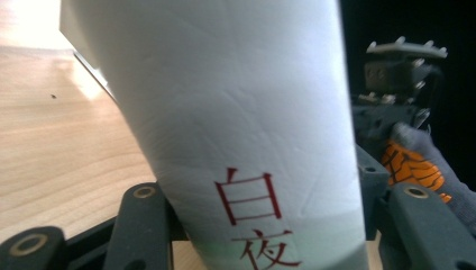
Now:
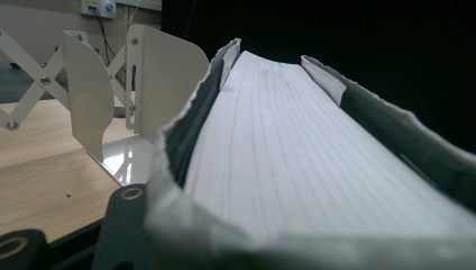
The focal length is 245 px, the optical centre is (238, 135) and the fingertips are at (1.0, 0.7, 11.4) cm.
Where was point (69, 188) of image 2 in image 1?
[53, 88]
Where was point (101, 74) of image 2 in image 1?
out of view
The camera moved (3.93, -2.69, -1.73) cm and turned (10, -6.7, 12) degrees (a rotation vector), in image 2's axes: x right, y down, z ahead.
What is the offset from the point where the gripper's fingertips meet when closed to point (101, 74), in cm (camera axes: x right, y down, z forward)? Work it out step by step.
Same point in image 1: out of view, so can't triangulate
Estimated depth ≈ 23.7 cm
Right of the camera = (x − centre x) × depth ÷ focal length = (101 − 238) × 23.7 ÷ 245 = -13.3 cm
Down from the camera = (y − centre y) × depth ÷ focal length = (74 − 135) × 23.7 ÷ 245 = -5.9 cm
Offset = (right, down, depth) − fingertips = (-13.3, -5.9, 23.7) − (1.0, 0.7, 11.4) = (-14.3, -6.6, 12.3) cm
Between the fingers? no
